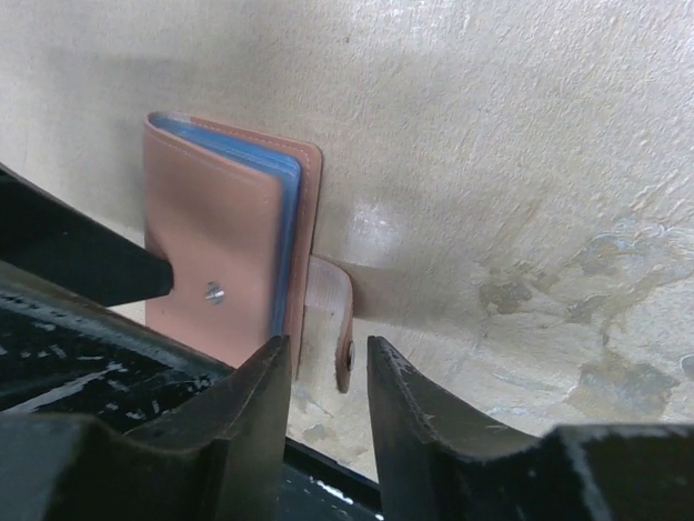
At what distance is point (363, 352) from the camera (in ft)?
0.616

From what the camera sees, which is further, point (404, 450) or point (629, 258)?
point (629, 258)

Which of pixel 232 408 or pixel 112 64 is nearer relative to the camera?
pixel 232 408

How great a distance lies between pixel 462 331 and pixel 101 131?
175mm

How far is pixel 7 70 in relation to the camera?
22.5 centimetres

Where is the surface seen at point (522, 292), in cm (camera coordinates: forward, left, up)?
(15.3, -5.5, -1.0)

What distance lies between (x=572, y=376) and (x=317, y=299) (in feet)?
0.304

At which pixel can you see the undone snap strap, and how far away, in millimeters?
(344, 363), 190 millimeters

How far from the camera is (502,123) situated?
5.49 inches

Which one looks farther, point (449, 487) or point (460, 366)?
point (460, 366)

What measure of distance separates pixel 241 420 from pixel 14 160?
0.792ft

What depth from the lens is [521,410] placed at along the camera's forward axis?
167 mm

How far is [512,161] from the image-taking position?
0.142 metres

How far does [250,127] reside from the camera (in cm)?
17.6

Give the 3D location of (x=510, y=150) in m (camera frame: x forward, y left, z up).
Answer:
(0.141, -0.047, 0.032)

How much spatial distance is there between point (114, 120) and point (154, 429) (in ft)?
0.568

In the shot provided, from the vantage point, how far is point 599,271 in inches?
5.55

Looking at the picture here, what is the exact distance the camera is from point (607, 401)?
152 millimetres
